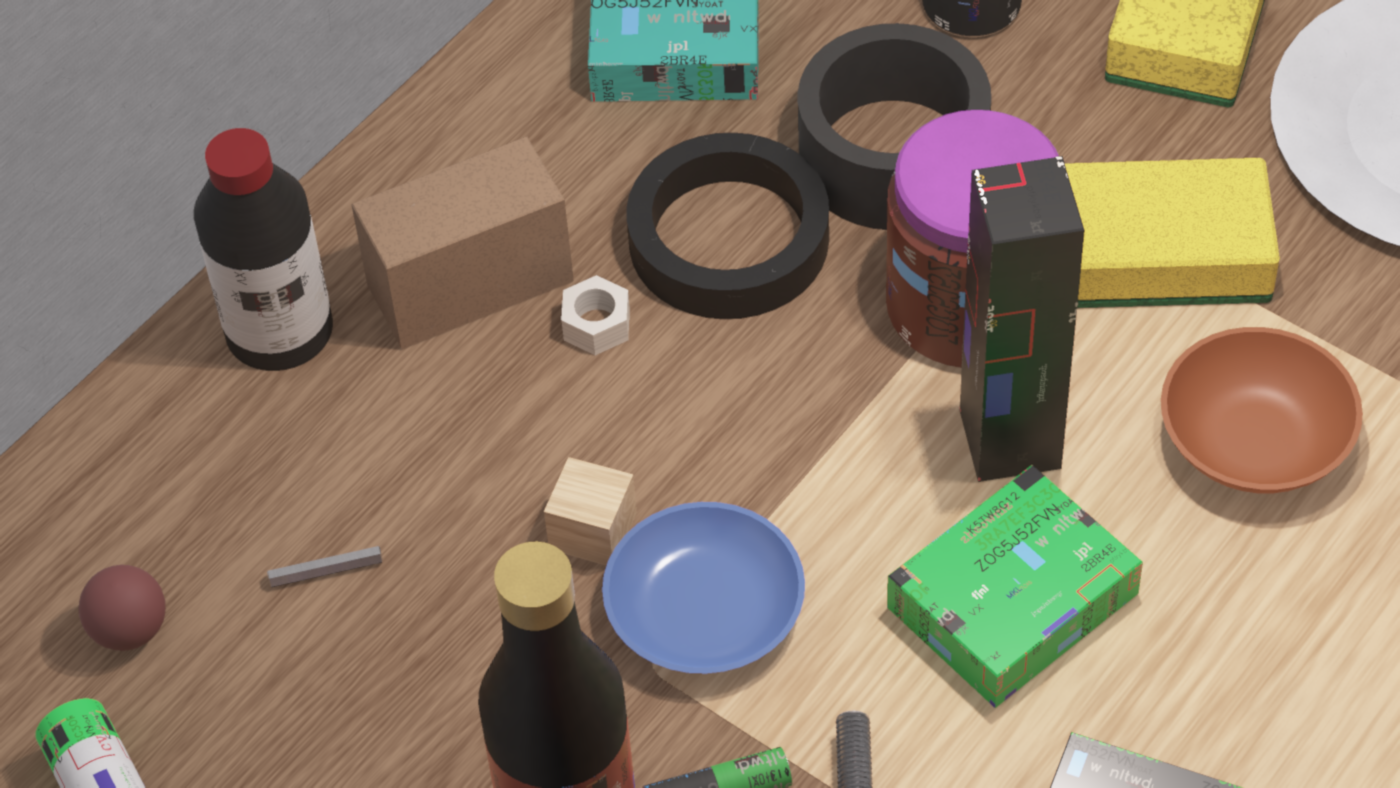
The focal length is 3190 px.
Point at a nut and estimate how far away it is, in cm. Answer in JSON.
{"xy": [590, 300], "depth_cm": 158.8}
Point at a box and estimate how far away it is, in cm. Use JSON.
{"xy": [1013, 585], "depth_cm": 145.5}
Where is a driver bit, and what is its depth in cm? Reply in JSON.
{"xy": [324, 566], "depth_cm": 150.2}
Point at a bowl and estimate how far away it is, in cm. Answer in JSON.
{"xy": [703, 587], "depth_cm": 149.1}
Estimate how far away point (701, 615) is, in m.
1.482
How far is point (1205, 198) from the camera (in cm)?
157.6
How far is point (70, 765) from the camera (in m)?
1.418
